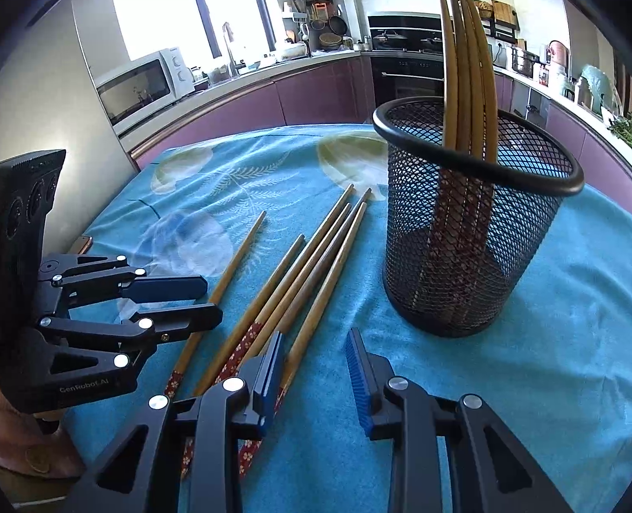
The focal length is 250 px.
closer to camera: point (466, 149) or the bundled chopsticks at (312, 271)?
Point (466, 149)

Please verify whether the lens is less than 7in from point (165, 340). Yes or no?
Yes

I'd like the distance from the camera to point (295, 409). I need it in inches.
4.0in

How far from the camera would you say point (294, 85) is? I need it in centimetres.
101.9cm

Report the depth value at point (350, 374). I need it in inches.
4.1in

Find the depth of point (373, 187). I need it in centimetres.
20.6cm

